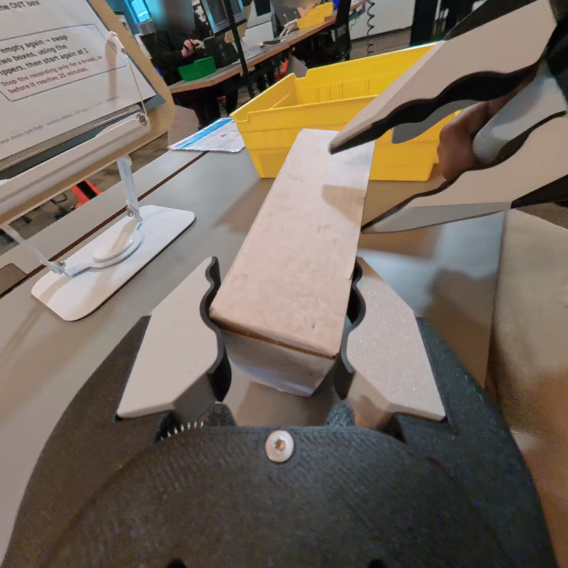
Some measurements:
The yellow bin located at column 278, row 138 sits 34.7 centimetres from the camera.
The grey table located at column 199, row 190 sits 45.4 centimetres from the camera.
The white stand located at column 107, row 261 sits 34.6 centimetres from the camera.
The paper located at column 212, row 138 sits 64.8 centimetres from the camera.
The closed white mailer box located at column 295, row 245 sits 10.8 centimetres from the camera.
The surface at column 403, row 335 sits 8.2 centimetres from the camera.
